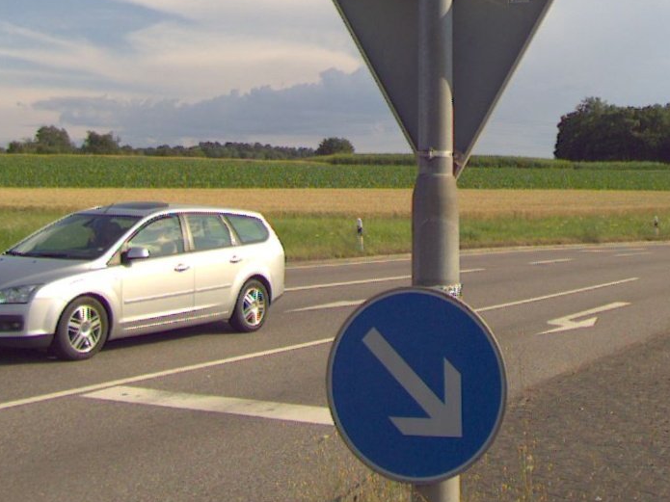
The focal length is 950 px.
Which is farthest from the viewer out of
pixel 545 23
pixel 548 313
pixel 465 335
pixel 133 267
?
pixel 548 313

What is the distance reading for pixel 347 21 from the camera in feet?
10.9

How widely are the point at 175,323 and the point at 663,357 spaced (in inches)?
212

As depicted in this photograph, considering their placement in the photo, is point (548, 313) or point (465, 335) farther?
point (548, 313)

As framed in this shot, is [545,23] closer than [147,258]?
Yes

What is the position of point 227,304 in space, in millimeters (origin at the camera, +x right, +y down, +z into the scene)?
(-1260, 603, 11421)

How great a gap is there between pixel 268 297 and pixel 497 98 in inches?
360

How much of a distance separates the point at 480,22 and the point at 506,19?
0.28 feet

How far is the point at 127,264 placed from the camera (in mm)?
9946

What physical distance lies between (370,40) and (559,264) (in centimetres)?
2060

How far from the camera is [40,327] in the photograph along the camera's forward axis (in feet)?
30.1

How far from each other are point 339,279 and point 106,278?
356 inches

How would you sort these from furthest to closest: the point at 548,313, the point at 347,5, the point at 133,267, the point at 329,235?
the point at 329,235 → the point at 548,313 → the point at 133,267 → the point at 347,5

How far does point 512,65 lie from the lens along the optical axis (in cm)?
317

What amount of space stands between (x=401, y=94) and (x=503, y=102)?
359 mm

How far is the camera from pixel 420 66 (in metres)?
3.25

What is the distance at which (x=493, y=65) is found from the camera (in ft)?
10.4

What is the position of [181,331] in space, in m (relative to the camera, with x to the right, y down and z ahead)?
(-1.75, 0.89, 11.21)

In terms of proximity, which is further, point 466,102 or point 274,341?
point 274,341

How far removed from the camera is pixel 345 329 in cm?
1148

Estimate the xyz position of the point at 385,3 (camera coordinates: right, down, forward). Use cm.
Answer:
(18, -84, 330)

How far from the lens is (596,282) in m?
18.3

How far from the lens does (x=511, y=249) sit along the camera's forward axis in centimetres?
2929
